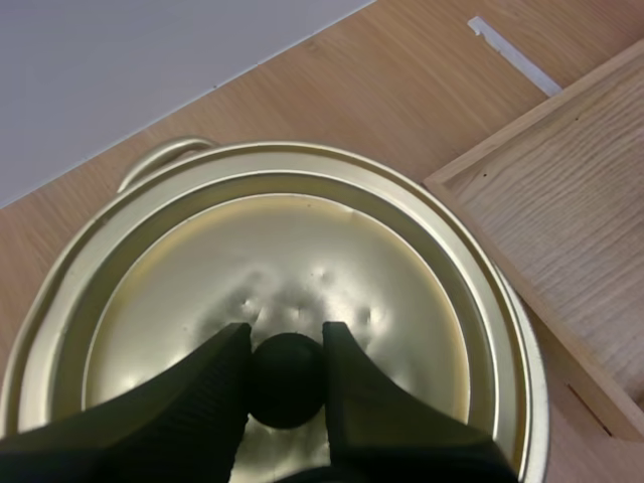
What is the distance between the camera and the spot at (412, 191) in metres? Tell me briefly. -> The scene depth at the spot at (412, 191) is 0.160 meters.
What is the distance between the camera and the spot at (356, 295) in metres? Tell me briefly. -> The scene depth at the spot at (356, 295) is 0.145 meters.
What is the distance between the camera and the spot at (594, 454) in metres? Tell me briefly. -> The scene depth at the spot at (594, 454) is 0.193 meters.
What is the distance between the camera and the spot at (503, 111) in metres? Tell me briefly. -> The scene depth at the spot at (503, 111) is 0.262 meters.
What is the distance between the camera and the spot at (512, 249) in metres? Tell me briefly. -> The scene depth at the spot at (512, 249) is 0.220 meters.
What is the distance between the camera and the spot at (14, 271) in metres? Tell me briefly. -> The scene depth at the spot at (14, 271) is 0.234 meters.
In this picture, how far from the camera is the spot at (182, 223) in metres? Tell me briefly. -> The scene depth at the spot at (182, 223) is 0.149 meters.
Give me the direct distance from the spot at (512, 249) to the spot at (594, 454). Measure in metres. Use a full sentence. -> In the real scene, the spot at (512, 249) and the spot at (594, 454) are separated by 0.109 meters, point to point.
